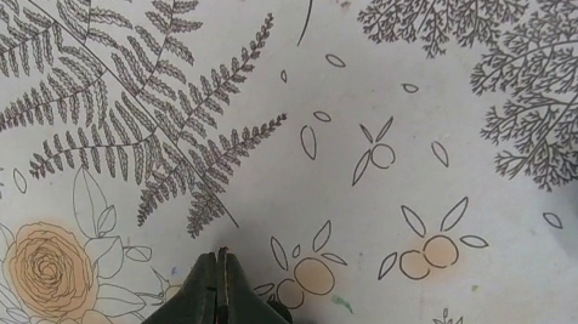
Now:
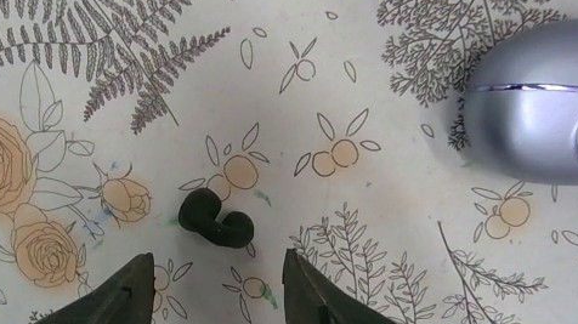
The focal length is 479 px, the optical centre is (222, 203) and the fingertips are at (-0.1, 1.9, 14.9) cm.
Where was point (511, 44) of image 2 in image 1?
out of view
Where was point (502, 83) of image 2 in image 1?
out of view
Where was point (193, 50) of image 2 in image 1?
[247, 143]
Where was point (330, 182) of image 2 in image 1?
[425, 286]
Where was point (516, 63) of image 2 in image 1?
out of view
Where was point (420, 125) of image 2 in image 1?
[542, 214]
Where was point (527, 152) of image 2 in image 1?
out of view
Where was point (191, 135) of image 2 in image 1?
[253, 236]
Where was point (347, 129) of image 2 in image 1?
[442, 223]
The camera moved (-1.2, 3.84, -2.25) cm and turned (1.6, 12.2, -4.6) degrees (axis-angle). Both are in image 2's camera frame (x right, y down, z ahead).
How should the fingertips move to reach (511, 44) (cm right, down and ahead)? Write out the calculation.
In image 1: out of view, so can't triangulate
Depth ≈ 13.7 cm
Right of the camera = (x - centre x) × depth / focal length = (511 - 222) × 13.7 / 479 = 8.3 cm
Down from the camera = (y - centre y) × depth / focal length = (44 - 203) × 13.7 / 479 = -4.5 cm
Offset = (right, down, depth) - fingertips = (8.3, -4.5, 13.7) - (-0.1, 1.9, 14.9) = (8.4, -6.4, -1.2) cm
Between the fingers? no
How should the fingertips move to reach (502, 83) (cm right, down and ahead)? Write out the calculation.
In image 1: out of view, so can't triangulate
Depth ≈ 13.5 cm
Right of the camera = (x - centre x) × depth / focal length = (502 - 222) × 13.5 / 479 = 7.9 cm
Down from the camera = (y - centre y) × depth / focal length = (83 - 203) × 13.5 / 479 = -3.4 cm
Offset = (right, down, depth) - fingertips = (7.9, -3.4, 13.5) - (-0.1, 1.9, 14.9) = (8.0, -5.3, -1.4) cm
Between the fingers? no
